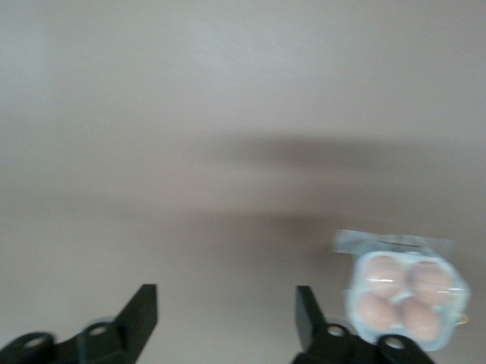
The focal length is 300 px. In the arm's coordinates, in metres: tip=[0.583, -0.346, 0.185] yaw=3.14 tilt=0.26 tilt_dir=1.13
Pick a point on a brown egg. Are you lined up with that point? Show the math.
Brown egg: pixel (375, 310)
Spot straight below the gripper: (254, 187)
Error right in the picture ≈ 0.139 m
Error up in the picture ≈ -0.132 m
Picture right, in the arm's axes = (cos(yaw), sin(yaw)) = (cos(3.14), sin(3.14)) = (-1.000, 0.002)
Picture up, in the arm's axes = (-sin(yaw), cos(yaw)) = (-0.002, -1.000)
Move = error right × picture right + error up × picture up = 0.139 × (-1.000, 0.002) + (-0.132) × (-0.002, -1.000) = (-0.139, 0.132) m
New position = tip + move = (0.583, -0.346) + (-0.139, 0.132) = (0.444, -0.214) m
Distance to move = √((-0.139)² + 0.132²) = 0.192 m
Lined up (within 0.02 m)? 0.192 ≥ 0.02, so no
